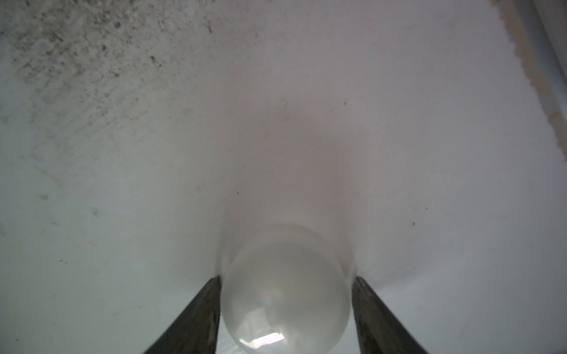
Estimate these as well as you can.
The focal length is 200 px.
The estimated depth of the spot at pixel (355, 207) from the camera is 9 cm.
The estimated depth of the spot at pixel (283, 37) from the camera is 8 cm.
The estimated depth of the spot at pixel (213, 292) from the camera is 9 cm.
The estimated depth of the spot at pixel (436, 312) from the camera is 10 cm.
The estimated depth of the spot at pixel (357, 70) from the camera is 8 cm.
The estimated depth of the spot at pixel (89, 259) from the camera is 10 cm.
